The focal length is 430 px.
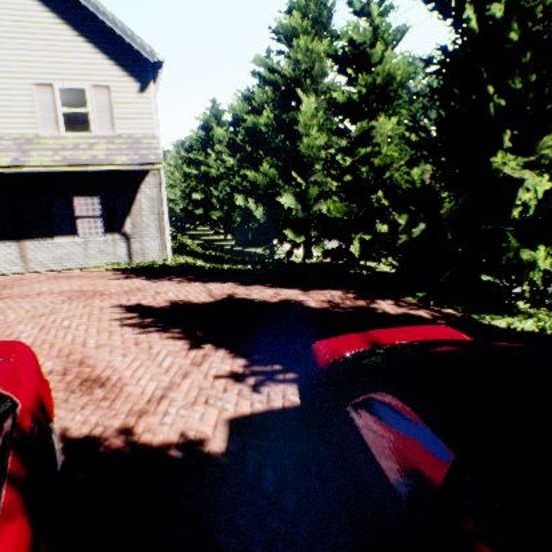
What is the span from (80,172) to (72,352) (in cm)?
1036

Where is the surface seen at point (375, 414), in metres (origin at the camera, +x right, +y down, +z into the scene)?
(0.68, 0.95, 2.89)

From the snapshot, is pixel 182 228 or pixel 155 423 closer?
pixel 155 423

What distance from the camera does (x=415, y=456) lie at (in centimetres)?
247

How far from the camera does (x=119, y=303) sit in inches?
353

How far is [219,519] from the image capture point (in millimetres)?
3443

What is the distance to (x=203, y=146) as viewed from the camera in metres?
40.4

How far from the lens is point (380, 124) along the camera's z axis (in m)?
13.6

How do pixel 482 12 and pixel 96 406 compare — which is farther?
pixel 482 12

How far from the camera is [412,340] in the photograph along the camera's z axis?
4080 mm

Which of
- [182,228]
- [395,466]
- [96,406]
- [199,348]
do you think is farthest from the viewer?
[182,228]

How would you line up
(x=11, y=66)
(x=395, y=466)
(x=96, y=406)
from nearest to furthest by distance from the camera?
1. (x=395, y=466)
2. (x=96, y=406)
3. (x=11, y=66)

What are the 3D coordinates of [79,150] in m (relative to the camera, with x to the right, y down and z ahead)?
(-6.40, -4.06, 13.95)

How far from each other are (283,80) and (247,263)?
307 inches

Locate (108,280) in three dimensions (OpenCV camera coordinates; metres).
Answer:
(-4.65, 0.16, 11.77)

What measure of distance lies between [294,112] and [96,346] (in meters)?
14.2

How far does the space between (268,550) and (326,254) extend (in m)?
12.4

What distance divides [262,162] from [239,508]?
23.0 metres

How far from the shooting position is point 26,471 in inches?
103

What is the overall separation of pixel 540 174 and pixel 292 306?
555 centimetres

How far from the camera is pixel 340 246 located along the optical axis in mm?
15198

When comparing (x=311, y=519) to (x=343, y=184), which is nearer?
(x=311, y=519)

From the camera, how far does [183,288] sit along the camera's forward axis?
33.5 ft
